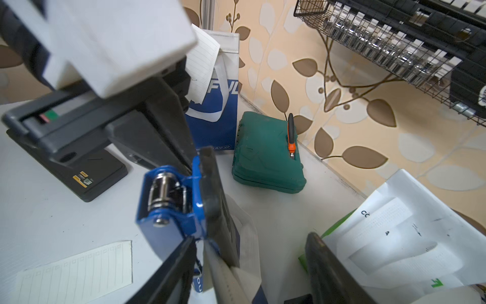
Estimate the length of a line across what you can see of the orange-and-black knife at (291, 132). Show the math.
Physical span ≈ 12.7 cm
Endpoints: (291, 113), (292, 158)
Span in the image = √((292 − 291)² + (158 − 113)²) = 45 px
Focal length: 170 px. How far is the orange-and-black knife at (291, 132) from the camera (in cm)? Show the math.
Depth = focal length × physical span ÷ span in the image = 170 × 12.7 ÷ 45 = 48.0 cm
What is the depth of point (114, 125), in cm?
10.9
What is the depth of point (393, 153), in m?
0.467
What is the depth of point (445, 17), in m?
0.228
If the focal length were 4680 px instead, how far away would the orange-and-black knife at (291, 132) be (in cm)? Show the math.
Depth = focal length × physical span ÷ span in the image = 4680 × 12.7 ÷ 45 = 1320.8 cm
